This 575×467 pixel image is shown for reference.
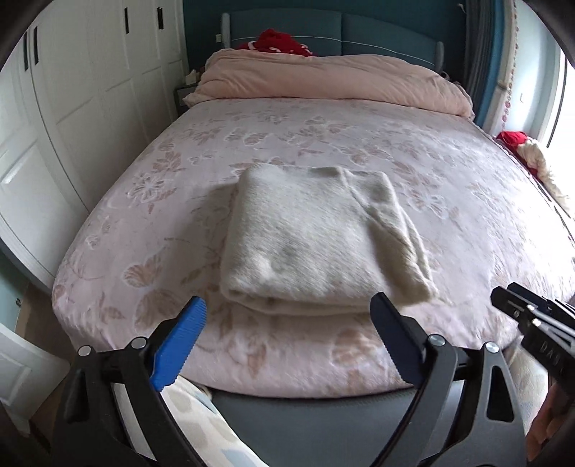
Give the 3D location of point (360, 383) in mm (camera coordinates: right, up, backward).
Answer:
(97, -193, -231)

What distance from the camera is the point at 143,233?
0.335m

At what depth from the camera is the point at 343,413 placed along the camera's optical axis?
0.212m

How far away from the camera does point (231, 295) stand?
0.244m

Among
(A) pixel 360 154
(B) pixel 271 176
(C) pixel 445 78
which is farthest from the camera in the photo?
(C) pixel 445 78

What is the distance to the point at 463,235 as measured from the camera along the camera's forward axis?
0.356 m

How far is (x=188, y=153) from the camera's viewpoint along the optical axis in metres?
0.504

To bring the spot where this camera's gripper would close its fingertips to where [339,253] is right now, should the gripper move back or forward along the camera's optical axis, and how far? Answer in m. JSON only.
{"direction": "forward", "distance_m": 0.133}

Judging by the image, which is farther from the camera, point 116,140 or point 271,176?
point 116,140

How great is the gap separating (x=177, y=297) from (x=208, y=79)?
965 millimetres

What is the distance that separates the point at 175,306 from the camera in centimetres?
27.1

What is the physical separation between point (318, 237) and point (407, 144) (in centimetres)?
53.0

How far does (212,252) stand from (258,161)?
240 millimetres

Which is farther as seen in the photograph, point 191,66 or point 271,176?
point 191,66

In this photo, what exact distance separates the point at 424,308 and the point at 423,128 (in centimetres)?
77.3

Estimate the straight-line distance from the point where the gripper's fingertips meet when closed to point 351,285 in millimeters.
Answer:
141

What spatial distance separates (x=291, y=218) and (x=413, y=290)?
0.592 feet

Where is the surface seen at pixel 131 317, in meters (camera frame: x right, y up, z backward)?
(-0.225, -0.120, -0.250)

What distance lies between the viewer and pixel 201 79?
0.801 meters

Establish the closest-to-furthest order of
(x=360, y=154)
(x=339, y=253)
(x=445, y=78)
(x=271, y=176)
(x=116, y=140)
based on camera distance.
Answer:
(x=339, y=253) < (x=271, y=176) < (x=360, y=154) < (x=116, y=140) < (x=445, y=78)

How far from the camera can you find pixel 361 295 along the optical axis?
24.4 centimetres

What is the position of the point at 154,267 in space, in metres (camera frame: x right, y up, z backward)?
(-0.206, -0.050, -0.304)

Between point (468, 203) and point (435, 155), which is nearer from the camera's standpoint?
point (468, 203)

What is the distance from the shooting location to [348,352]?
253mm

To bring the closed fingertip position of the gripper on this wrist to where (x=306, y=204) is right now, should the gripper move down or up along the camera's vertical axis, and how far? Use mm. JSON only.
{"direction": "up", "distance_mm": 78}

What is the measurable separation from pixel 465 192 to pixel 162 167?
77.4 cm

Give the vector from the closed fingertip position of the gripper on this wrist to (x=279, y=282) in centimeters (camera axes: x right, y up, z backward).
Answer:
(-0.7, -1.7, -10.8)
